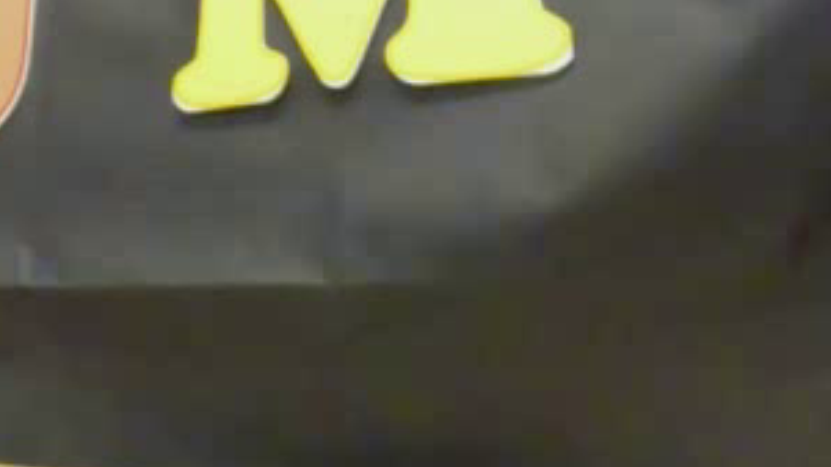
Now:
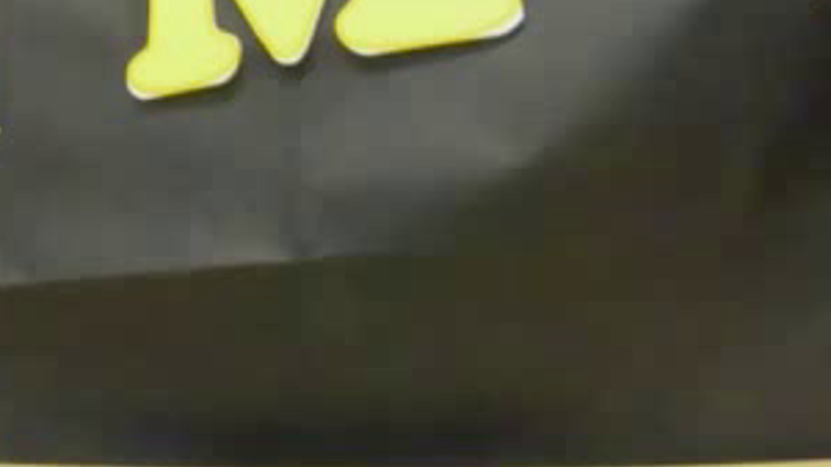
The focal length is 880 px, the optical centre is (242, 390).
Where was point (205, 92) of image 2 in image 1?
[250, 110]
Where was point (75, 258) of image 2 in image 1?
[107, 267]
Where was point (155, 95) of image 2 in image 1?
[200, 109]
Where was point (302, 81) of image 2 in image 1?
[348, 105]
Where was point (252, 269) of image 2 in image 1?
[285, 290]
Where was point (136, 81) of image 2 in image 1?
[181, 94]
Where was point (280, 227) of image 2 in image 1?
[316, 251]
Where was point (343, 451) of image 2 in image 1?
out of view
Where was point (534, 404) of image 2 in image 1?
[555, 441]
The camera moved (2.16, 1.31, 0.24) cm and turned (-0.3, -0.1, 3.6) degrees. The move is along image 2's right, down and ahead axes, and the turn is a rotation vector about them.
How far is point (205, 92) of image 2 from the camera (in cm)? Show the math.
Same point in image 1: (250, 110)
Lens distortion: too large to triangulate
Depth by eye ≈ 71.1 cm
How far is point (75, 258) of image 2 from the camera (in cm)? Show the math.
Same point in image 1: (107, 267)
Lens distortion: too large to triangulate
Depth by eye ≈ 78.4 cm
